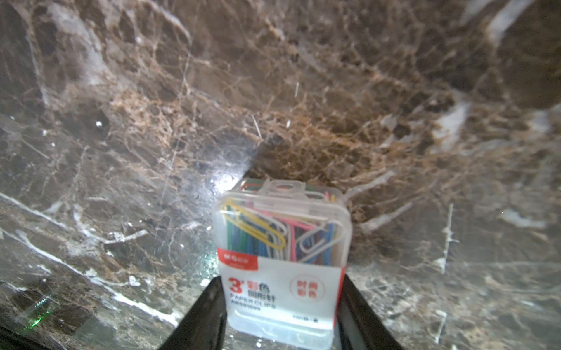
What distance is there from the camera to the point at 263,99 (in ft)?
0.256

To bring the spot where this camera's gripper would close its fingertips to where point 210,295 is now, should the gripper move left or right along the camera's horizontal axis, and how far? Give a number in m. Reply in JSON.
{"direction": "left", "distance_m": 0.028}

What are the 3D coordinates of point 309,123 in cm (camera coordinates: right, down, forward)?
(1.2, -1.9, 7.8)

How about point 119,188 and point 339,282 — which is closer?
point 339,282

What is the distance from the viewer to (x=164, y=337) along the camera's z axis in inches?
6.62

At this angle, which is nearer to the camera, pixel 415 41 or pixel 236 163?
pixel 415 41

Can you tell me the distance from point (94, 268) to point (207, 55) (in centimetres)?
17.5

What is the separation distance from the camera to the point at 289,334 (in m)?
0.088

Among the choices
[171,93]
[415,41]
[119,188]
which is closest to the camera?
[415,41]

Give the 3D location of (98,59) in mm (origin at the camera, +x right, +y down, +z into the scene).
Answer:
(-80, -47, 86)

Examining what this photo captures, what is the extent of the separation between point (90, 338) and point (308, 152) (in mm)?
289

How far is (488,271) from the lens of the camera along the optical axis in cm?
8.6

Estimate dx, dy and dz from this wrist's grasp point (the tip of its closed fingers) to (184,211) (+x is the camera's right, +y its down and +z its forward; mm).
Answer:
(-53, -31, 13)

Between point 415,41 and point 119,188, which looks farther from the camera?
point 119,188

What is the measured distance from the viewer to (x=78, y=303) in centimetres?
17.6

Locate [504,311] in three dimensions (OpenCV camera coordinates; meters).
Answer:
(0.105, 0.060, 0.092)

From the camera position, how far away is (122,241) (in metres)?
0.130

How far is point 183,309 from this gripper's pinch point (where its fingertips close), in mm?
99

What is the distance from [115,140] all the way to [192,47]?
63 mm

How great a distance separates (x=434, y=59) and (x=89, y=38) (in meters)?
0.134

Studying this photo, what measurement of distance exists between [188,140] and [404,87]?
0.090 m

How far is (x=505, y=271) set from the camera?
85mm

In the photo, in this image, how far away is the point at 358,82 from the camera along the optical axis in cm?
7.0

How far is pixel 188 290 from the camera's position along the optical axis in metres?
0.136

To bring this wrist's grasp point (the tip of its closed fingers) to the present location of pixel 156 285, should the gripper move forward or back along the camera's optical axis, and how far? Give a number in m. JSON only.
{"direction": "forward", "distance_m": 0.046}

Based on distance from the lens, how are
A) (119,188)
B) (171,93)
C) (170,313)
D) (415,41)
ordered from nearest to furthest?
1. (415,41)
2. (171,93)
3. (119,188)
4. (170,313)

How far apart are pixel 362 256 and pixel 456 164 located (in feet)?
0.176
